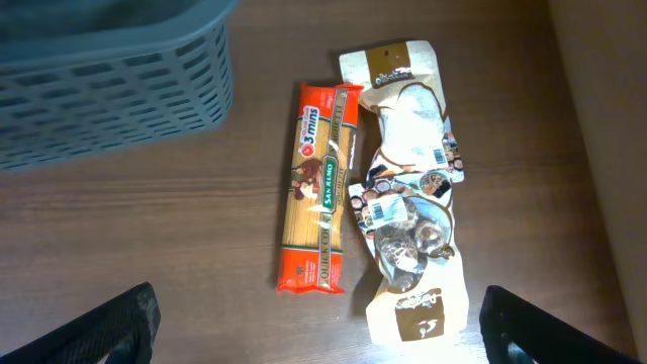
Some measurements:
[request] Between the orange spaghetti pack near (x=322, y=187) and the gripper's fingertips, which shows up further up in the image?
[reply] the orange spaghetti pack near (x=322, y=187)
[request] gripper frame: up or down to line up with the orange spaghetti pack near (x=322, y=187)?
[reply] down
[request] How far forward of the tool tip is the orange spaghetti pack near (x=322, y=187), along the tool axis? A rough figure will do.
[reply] about 331 mm
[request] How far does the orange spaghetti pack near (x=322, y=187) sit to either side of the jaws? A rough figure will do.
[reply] right: 1 mm
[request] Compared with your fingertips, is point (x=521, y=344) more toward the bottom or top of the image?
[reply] bottom
